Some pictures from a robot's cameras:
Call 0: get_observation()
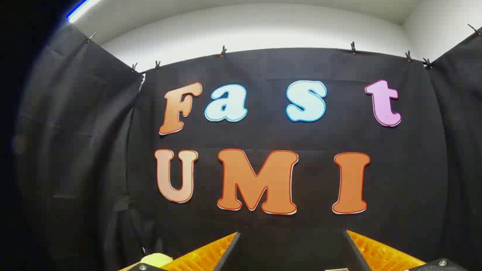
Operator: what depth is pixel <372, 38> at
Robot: 105.9 centimetres
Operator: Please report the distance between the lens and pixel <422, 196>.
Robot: 52.9 centimetres
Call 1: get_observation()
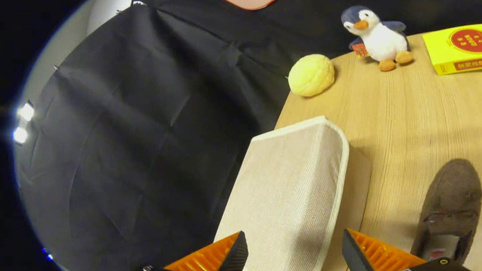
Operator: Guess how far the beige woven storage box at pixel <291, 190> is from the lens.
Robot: 21.6 centimetres
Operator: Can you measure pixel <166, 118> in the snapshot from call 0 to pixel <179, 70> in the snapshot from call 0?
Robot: 41.0 centimetres
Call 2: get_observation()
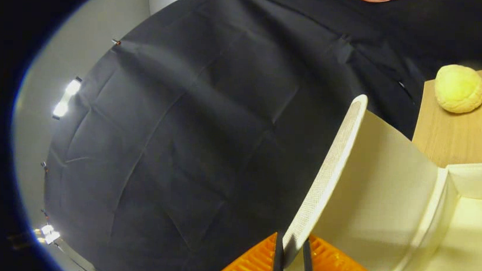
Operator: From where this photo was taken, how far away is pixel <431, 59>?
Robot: 44.5 centimetres
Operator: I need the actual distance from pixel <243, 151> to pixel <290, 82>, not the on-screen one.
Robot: 37.1 centimetres
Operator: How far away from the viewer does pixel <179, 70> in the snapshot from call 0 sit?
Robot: 123.3 centimetres
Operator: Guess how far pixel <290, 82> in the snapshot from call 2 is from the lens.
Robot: 75.1 centimetres
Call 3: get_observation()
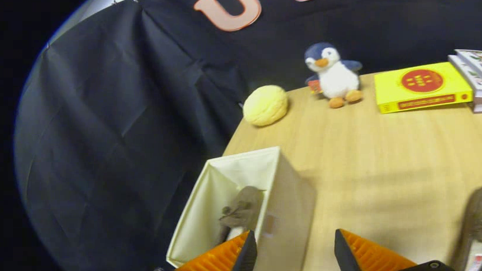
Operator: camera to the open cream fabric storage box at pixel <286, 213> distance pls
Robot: 25.8 centimetres
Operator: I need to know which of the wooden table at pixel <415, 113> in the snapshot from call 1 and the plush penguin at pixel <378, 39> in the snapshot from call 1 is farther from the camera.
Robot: the plush penguin
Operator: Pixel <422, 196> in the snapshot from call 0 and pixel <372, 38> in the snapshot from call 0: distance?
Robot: 133.3 centimetres
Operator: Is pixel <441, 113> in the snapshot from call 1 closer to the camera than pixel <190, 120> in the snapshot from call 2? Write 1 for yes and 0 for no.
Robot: 1
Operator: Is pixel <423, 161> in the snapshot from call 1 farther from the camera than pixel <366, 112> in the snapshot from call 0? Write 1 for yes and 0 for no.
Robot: 0
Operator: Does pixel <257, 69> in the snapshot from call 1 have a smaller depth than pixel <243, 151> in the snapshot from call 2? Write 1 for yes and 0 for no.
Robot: 0
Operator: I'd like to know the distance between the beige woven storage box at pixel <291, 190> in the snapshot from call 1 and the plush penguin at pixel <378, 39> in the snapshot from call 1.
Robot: 48.2 centimetres
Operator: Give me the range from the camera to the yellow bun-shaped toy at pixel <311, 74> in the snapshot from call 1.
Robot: 53.3 centimetres
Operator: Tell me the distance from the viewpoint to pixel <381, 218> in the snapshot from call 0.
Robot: 57.4 centimetres
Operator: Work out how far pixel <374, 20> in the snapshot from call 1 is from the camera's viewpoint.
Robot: 31.8 centimetres
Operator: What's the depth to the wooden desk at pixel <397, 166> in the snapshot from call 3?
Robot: 28.3 centimetres
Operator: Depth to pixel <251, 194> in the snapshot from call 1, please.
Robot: 28.8 centimetres
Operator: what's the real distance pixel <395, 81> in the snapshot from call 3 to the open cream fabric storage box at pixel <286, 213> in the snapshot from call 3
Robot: 49.3 centimetres
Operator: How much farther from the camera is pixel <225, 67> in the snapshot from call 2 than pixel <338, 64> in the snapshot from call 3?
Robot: 26.7 centimetres
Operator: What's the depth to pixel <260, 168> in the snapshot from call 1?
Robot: 30.6 centimetres
